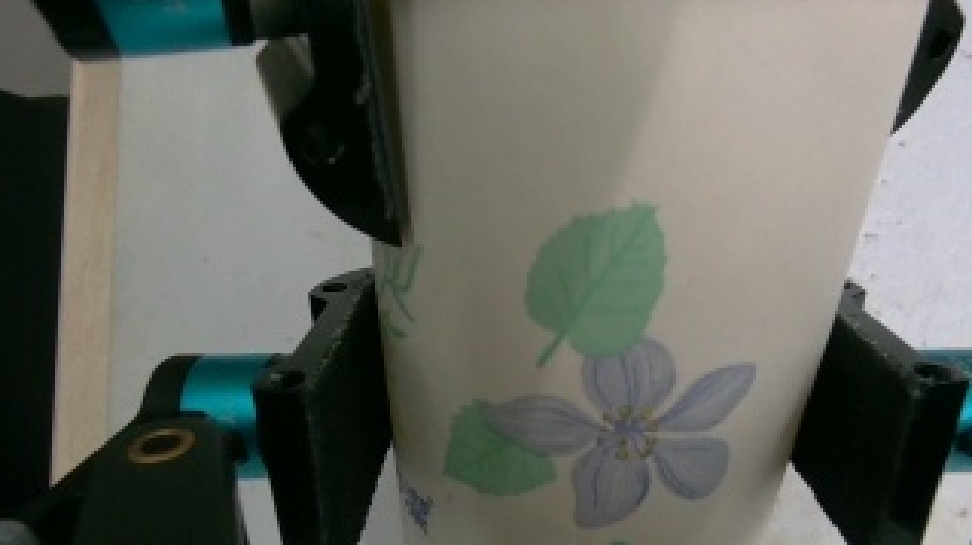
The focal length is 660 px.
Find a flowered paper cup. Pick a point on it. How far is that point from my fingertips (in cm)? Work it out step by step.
Where the fingertips would meet: at (580, 387), depth ≈ 11.2 cm
Flowered paper cup: at (647, 123), depth ≈ 5.0 cm
Forward = object depth − fingertip depth = 5.0 − 11.2 = -6.2 cm
Right of the fingertips ≈ 0.0 cm
Down from the fingertips ≈ -2.4 cm
Total distance = √(forward² + right² + down²) = √((-6.2)² + 0.0² + (-2.4)²) = 6.6 cm
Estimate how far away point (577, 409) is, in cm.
6.1
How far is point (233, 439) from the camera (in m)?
0.067
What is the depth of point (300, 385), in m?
0.060
